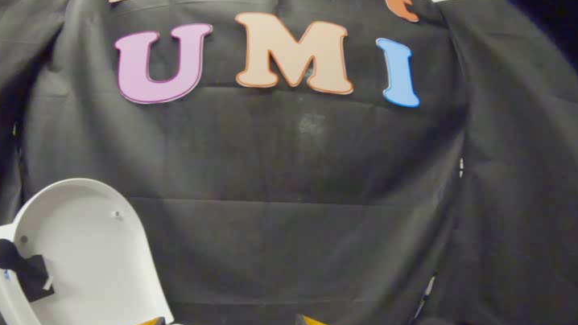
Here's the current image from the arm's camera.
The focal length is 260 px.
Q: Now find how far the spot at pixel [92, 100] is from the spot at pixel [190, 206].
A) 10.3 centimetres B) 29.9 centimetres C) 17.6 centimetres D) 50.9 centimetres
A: D
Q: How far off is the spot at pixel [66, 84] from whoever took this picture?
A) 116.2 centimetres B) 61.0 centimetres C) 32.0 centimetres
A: B
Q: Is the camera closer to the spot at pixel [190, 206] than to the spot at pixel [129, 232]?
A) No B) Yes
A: A
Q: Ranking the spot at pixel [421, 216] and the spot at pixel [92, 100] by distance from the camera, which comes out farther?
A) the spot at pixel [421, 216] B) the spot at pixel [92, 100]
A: A
